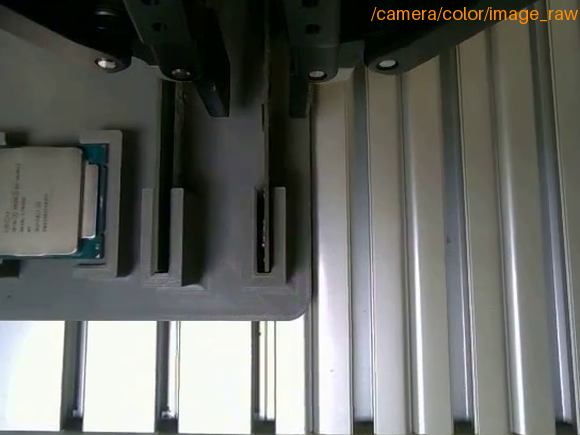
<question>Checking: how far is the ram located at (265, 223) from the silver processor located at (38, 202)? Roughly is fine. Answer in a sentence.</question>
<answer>The direct distance between the ram located at (265, 223) and the silver processor located at (38, 202) works out to 4 in.</answer>
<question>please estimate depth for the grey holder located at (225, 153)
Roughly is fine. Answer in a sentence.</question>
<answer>In this image, the depth of the grey holder located at (225, 153) is roughly 7 in.</answer>
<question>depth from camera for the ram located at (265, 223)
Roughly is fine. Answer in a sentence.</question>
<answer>The ram located at (265, 223) lies at roughly 6 in from the camera.</answer>
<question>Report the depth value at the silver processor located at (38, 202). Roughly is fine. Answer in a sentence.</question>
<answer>Along the camera's viewing axis, the silver processor located at (38, 202) is 6 in out.</answer>
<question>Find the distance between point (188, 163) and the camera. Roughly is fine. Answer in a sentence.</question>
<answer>The range from the camera to point (188, 163) is 7 in.</answer>
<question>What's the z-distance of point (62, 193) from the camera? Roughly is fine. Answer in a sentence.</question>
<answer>Seen from the camera, point (62, 193) lies at a depth of 6 in.</answer>
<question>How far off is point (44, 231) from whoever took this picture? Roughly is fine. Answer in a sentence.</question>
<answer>Looking through the camera, point (44, 231) is about 6 in away.</answer>
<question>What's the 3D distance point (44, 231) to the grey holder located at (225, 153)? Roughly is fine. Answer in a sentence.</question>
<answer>distance from point (44, 231) to the grey holder located at (225, 153) is roughly 3 in</answer>
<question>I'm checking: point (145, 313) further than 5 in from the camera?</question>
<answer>Yep.</answer>
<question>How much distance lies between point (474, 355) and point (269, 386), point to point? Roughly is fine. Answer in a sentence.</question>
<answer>The direct distance between point (474, 355) and point (269, 386) works out to 3 in.</answer>
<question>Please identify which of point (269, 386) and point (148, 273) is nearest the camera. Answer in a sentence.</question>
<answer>Of point (269, 386) and point (148, 273), nearest the camera position is point (148, 273).</answer>
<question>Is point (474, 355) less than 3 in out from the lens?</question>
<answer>Nope.</answer>
